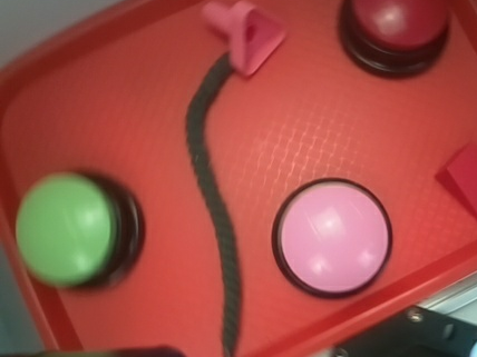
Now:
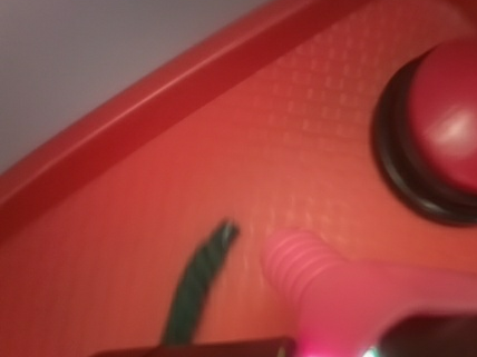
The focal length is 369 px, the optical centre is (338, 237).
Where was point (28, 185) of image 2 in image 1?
[141, 6]
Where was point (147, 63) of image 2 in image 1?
out of view
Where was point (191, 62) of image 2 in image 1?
out of view
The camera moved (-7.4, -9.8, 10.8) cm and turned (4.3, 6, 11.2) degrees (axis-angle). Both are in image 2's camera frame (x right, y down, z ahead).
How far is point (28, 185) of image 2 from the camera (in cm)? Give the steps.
In image 1: (141, 6)
Lens distortion: too large to triangulate
Depth ≈ 14.2 cm
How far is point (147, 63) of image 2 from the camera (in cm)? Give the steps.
In image 1: out of view, so can't triangulate
Depth ≈ 15.0 cm
